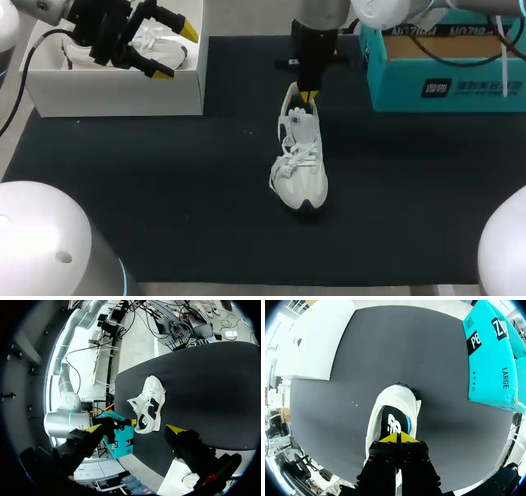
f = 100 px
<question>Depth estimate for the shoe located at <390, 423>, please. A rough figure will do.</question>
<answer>Around 141mm.</answer>
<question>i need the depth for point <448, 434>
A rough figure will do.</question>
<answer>The depth is 208mm.</answer>
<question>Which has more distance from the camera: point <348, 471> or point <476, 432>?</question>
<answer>Point <348, 471> lies farther out.</answer>
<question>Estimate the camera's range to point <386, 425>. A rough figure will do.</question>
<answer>145mm.</answer>
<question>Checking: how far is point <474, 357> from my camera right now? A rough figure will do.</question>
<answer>Its depth is about 166mm.</answer>
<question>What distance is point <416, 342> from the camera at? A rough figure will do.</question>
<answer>Close to 214mm.</answer>
